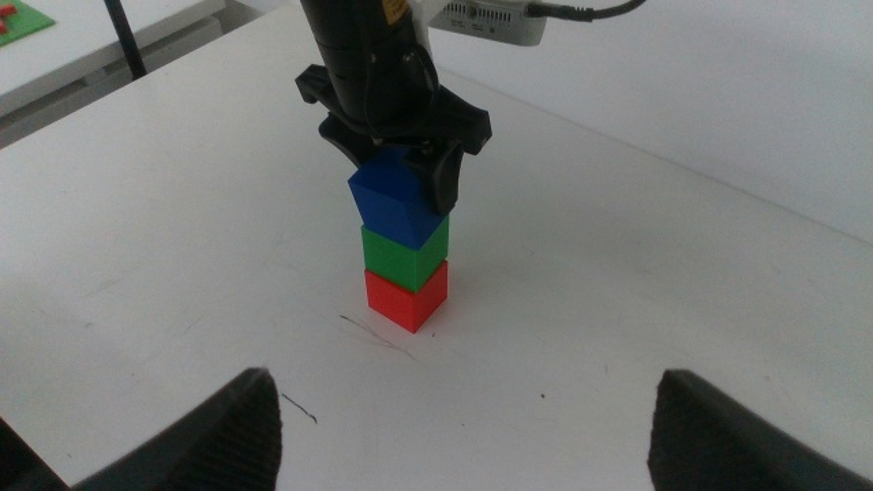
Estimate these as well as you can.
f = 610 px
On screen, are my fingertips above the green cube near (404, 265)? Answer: No.
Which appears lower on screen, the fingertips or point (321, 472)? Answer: Point (321, 472).
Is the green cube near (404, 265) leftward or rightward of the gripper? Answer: Left.
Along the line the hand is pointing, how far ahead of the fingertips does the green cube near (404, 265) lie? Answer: Approximately 337 mm.
